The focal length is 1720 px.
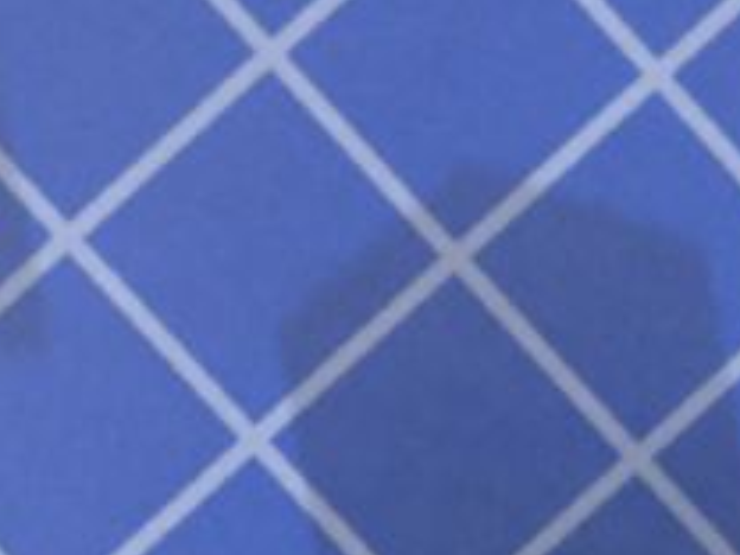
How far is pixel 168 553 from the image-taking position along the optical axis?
0.157 m

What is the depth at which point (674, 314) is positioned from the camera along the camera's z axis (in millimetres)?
154

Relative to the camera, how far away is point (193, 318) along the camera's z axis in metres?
0.158

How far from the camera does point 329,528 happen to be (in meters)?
0.156

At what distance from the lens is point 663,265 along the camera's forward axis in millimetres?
154

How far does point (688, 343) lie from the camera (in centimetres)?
15.4

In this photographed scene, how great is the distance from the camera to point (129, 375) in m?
0.158

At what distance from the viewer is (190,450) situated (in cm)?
15.7
